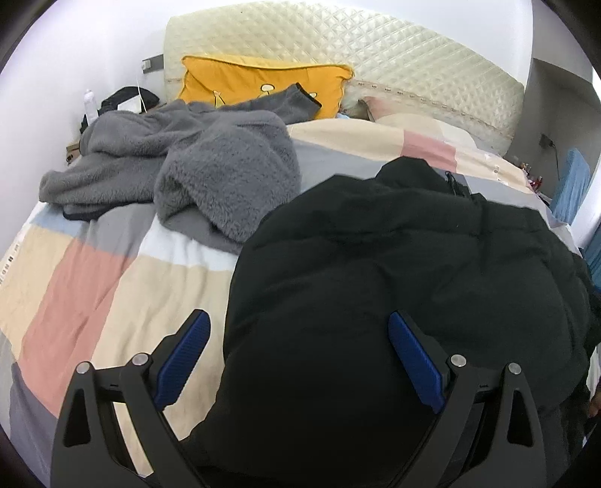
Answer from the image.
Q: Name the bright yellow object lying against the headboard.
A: It is a yellow pillow or cushion.
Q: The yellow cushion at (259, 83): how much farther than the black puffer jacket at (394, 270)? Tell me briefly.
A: It's 51.2 cm farther away.
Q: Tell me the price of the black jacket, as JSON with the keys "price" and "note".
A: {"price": null, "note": "The price of the black jacket can't be told from the photo."}
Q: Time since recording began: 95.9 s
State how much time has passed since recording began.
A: 95.9 seconds have passed since recording began.
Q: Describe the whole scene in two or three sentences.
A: A bed with striped, multicoloured bedding stands against a white wall, with a pale quilted headboard and a yellow pillow at its far end. A black puffer jacket and a grey fleecy garment lie on the bed. Dark gripper fingers with blue pads reach in from the bottom of the view.
